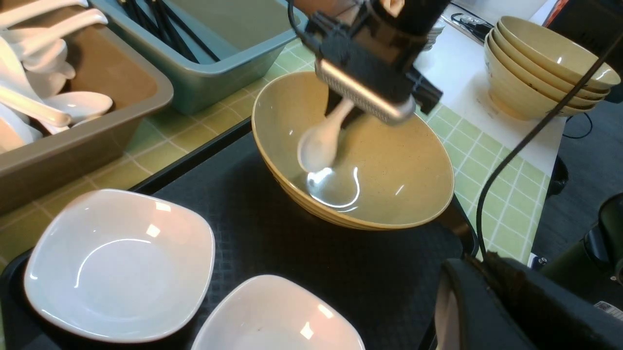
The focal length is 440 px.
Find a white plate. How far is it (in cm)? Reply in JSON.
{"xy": [119, 266], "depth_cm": 35.5}
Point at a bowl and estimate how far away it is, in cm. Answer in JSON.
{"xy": [383, 188], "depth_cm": 50.6}
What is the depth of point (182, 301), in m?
0.340
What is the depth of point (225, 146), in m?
0.497
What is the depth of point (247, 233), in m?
0.428
